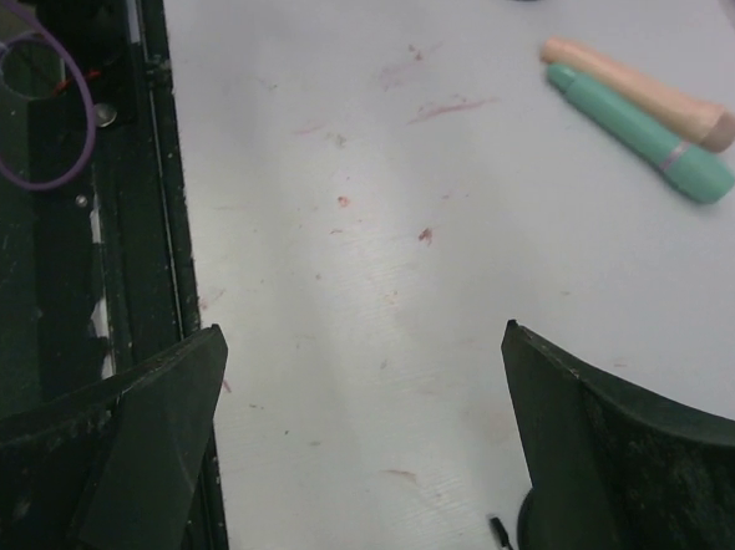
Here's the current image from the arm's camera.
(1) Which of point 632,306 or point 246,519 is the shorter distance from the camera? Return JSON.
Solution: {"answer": "point 246,519"}
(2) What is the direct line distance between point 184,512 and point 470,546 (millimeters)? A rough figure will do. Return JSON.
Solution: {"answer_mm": 366}
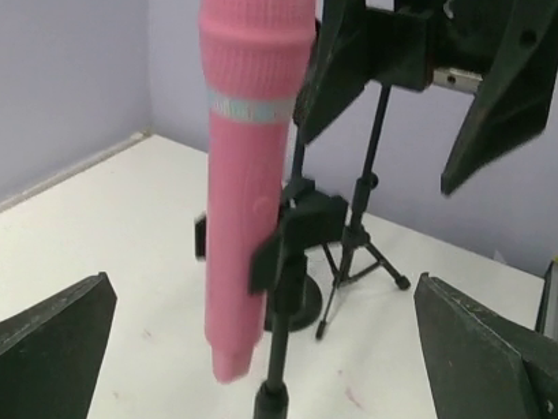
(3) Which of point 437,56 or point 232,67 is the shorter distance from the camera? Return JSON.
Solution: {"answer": "point 232,67"}
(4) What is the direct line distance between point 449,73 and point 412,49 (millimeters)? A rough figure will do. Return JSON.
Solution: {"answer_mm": 26}
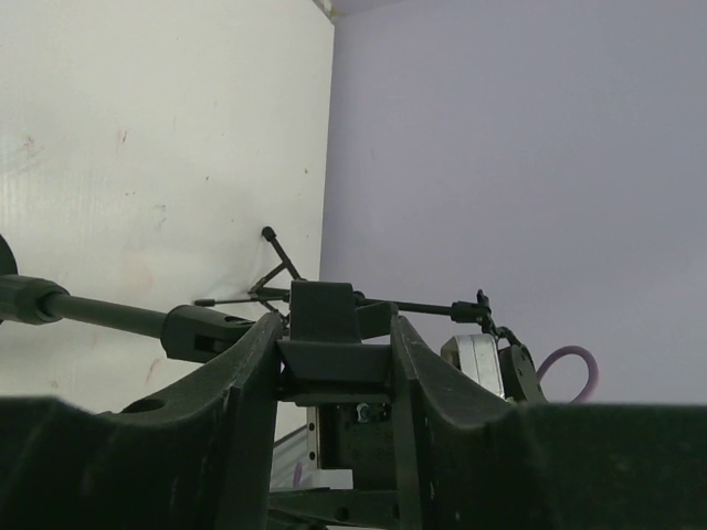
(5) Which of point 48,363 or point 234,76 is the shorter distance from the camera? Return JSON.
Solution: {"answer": "point 48,363"}
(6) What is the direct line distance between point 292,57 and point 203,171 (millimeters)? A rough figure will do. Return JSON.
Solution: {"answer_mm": 266}
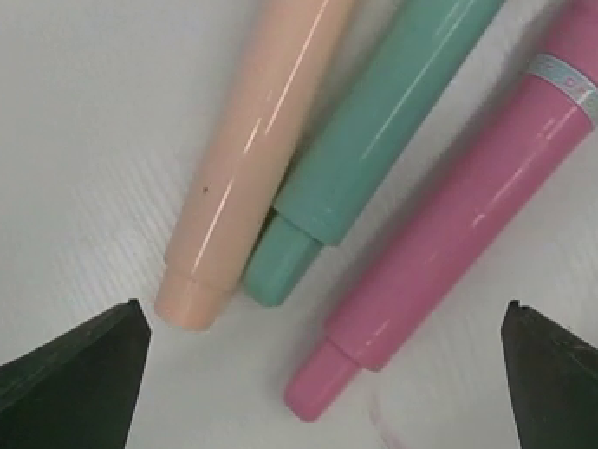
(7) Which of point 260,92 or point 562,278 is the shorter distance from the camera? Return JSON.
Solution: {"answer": "point 260,92"}
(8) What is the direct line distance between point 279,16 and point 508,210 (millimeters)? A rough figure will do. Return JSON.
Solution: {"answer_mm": 114}
